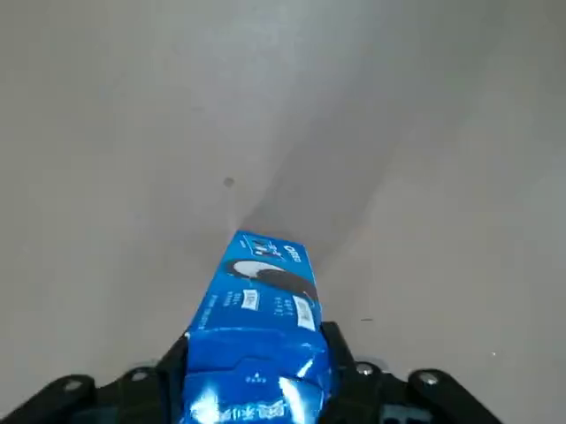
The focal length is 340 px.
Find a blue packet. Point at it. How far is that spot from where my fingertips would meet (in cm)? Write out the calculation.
Where the fingertips would meet: at (265, 333), depth ~ 15.6 cm
Blue packet: at (258, 358), depth ~ 11.7 cm
Forward = object depth - fingertip depth = 11.7 - 15.6 = -3.9 cm
Right of the fingertips ~ 0.0 cm
Down from the fingertips ~ -0.5 cm
Straight-line distance = sqrt(forward**2 + right**2 + down**2) = sqrt((-3.9)**2 + 0.0**2 + (-0.5)**2) = 3.9 cm
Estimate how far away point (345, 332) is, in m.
0.312
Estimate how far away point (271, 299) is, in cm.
14.8
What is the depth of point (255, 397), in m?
0.111
